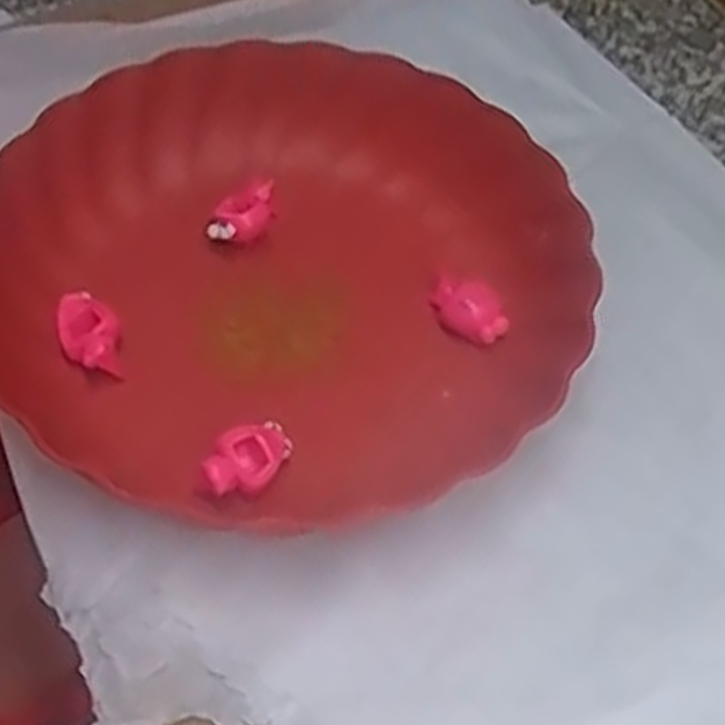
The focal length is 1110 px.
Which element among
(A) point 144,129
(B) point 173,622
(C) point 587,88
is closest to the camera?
(B) point 173,622

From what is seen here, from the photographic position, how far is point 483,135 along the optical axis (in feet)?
1.629

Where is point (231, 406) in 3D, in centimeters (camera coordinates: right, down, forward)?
(-5.3, 1.8, 44.6)

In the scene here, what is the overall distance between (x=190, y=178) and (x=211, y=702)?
243 millimetres

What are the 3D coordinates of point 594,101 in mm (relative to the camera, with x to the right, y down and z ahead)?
(114, -129, 561)

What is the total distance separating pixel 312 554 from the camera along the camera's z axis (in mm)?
398

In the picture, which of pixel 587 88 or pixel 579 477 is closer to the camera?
pixel 579 477

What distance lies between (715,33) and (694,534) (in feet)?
1.048

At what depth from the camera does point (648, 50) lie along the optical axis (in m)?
0.605

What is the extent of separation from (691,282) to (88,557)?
0.279 meters

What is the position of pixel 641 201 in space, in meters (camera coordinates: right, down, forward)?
(0.128, -0.073, 0.518)

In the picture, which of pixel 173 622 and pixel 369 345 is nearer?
pixel 173 622

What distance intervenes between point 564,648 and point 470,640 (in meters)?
0.033

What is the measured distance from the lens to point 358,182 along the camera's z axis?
20.17 inches

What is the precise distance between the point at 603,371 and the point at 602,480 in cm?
5.1

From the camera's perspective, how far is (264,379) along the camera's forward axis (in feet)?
1.486

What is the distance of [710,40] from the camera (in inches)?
24.11

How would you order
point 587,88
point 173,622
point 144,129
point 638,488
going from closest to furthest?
point 173,622 → point 638,488 → point 144,129 → point 587,88

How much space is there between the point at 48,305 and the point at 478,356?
0.176m

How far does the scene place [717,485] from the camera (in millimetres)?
430

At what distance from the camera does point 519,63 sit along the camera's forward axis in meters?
0.564

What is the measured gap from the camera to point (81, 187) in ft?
1.576

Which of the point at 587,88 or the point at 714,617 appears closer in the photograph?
the point at 714,617
